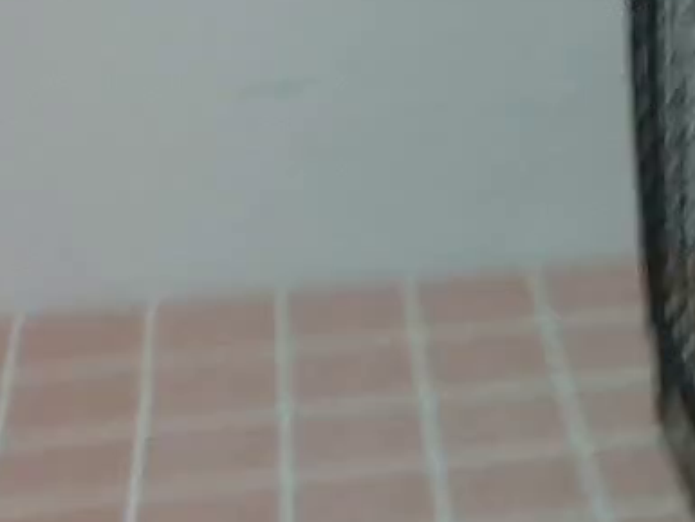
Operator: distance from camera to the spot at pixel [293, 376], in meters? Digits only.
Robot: 0.582
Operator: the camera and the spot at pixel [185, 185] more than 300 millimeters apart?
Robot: yes
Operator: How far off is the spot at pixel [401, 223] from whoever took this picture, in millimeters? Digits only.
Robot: 629
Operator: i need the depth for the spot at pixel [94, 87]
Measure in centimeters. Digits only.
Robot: 59.9
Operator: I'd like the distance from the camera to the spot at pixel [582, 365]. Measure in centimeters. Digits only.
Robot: 56.7
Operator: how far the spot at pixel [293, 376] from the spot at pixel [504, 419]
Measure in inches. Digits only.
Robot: 3.3
